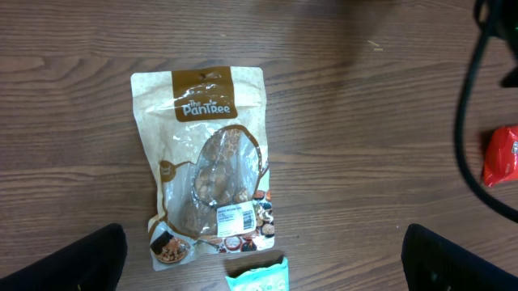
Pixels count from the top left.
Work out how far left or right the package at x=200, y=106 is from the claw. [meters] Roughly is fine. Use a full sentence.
The lateral shift required before the jaws line up with the package at x=200, y=106 is 0.07 meters left.
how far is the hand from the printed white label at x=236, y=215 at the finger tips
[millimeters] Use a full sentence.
The printed white label at x=236, y=215 sits 226 millimeters from the gripper's fingertips.
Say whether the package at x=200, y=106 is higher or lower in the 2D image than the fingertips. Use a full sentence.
The package at x=200, y=106 is higher in the 2D image.
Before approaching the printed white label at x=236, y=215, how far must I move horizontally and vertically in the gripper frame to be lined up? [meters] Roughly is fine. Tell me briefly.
Go 0.03 meters left and 0.14 meters down.
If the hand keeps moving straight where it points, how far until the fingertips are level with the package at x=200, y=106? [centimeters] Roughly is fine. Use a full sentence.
Counting only the direction the gripper points, the package at x=200, y=106 is ahead of the jaw tips by 21 centimeters.
